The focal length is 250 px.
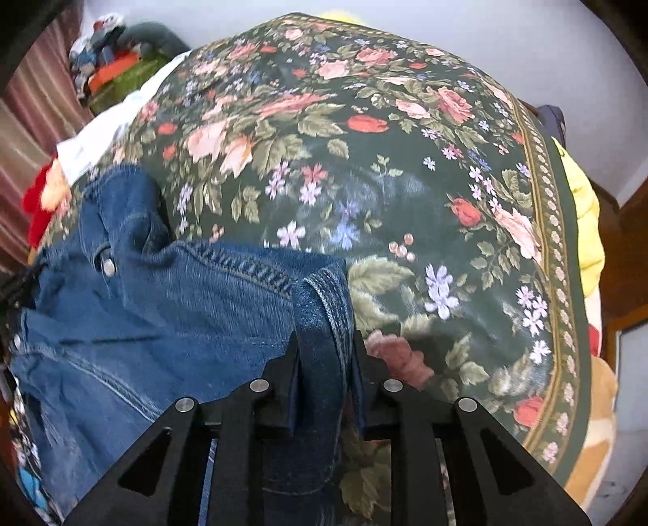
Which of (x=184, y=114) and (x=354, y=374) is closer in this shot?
(x=354, y=374)

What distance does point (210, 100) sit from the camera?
29.9cm

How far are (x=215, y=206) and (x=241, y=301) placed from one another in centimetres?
8.4

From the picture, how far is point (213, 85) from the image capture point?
0.304 m

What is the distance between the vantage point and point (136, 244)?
13.3 cm

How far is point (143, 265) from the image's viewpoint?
5.15 inches

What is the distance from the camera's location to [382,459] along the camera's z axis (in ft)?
0.336

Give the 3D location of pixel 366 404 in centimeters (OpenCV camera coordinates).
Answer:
(1.3, 4.2, 7.1)

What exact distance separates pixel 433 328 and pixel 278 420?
91 mm

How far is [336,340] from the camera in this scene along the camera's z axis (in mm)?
92

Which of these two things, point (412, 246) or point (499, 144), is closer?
point (412, 246)

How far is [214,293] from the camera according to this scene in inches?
4.93

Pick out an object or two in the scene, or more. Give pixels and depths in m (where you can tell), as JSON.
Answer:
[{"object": "bedspread", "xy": [405, 181], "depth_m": 0.139}, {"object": "yellow cover", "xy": [583, 202]}, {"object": "jacket", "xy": [162, 308]}]

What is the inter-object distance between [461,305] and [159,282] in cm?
17.8

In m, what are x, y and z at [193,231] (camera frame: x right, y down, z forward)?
(-0.105, -0.033, 0.175)

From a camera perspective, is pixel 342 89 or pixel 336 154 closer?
pixel 336 154

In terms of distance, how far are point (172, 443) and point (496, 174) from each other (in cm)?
25.5

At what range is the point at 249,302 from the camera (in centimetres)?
12.4
